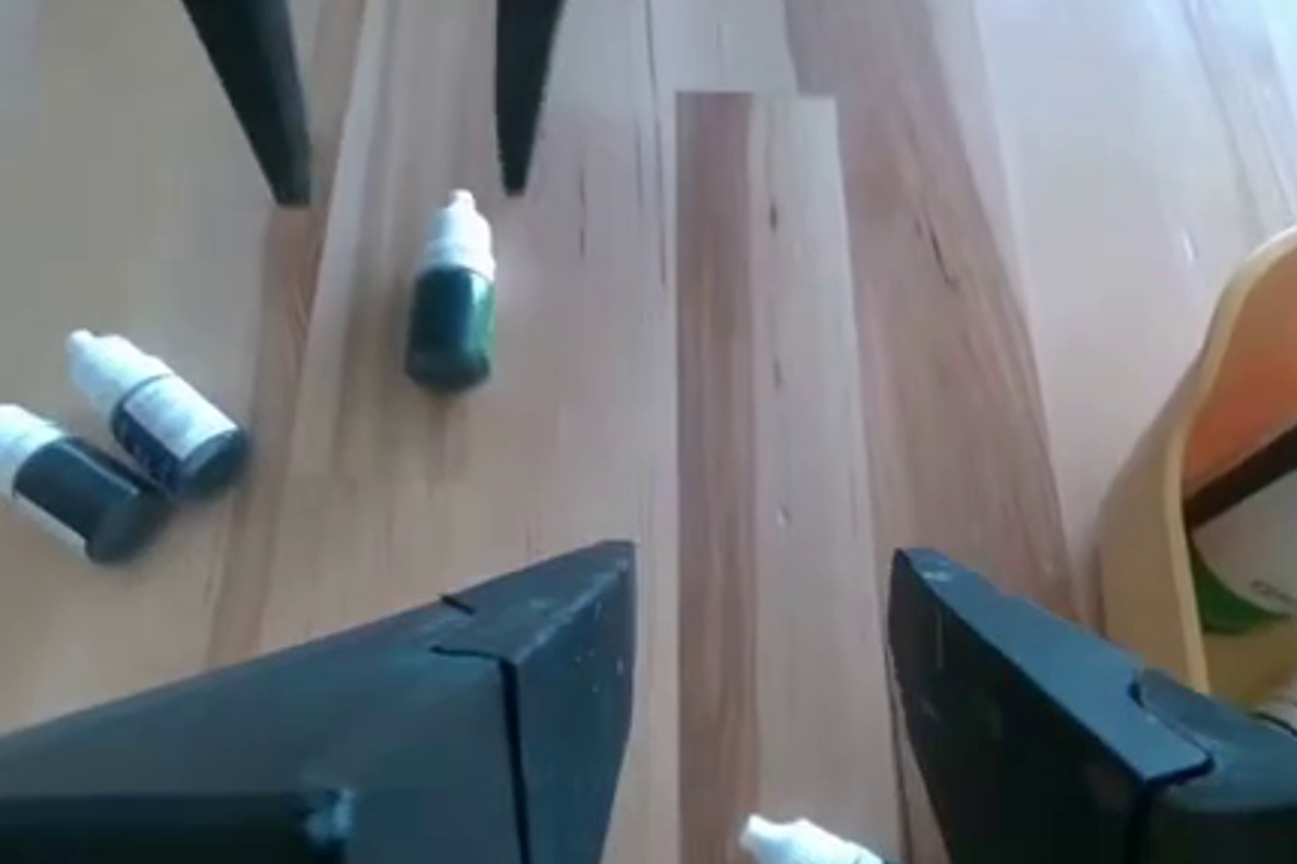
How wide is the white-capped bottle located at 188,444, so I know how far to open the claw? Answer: 0.7 inches
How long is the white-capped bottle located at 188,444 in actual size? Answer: 1.9 inches
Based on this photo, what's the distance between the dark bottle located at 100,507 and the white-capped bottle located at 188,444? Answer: 0.8 inches
